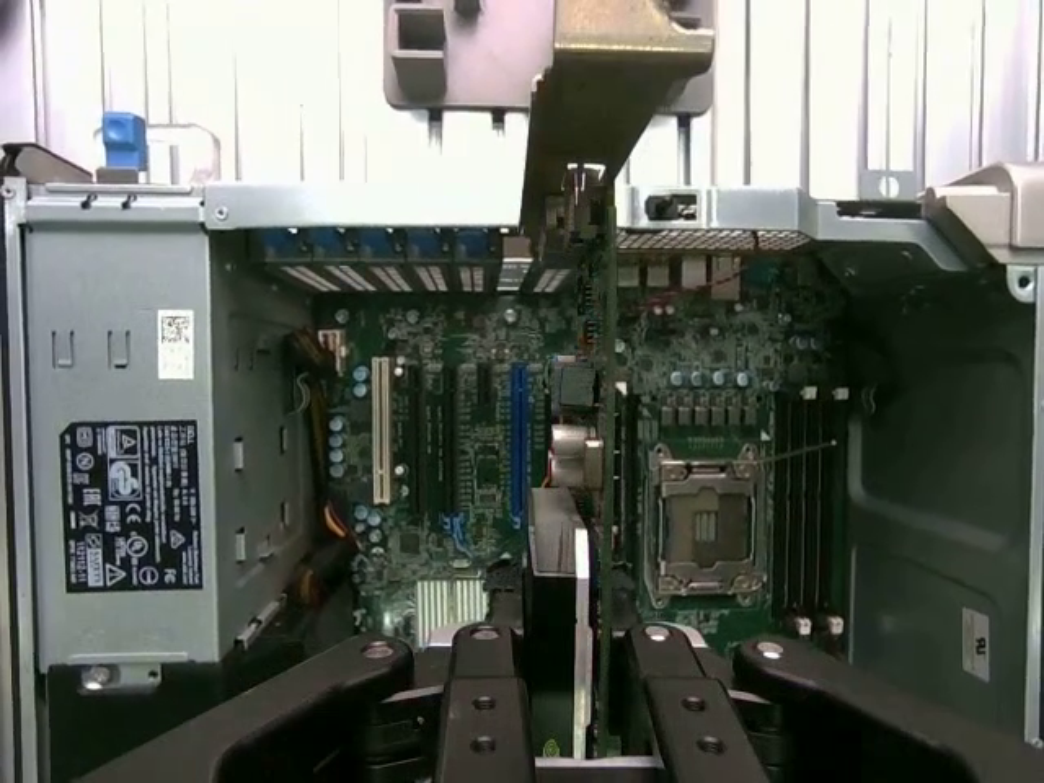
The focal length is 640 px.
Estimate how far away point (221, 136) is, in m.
0.394
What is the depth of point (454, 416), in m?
0.385
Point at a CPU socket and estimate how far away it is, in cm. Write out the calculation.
Position in the image: (705, 504)
Edges: (706, 463), (708, 595)
Apparent span = √((708 − 706)² + (595 − 463)²) = 132 px
Physical span ≈ 8.2 cm
Distance from the camera = focal length × physical span ÷ apparent span = 640 × 8.2 ÷ 132 = 39.8 cm
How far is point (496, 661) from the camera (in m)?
0.100
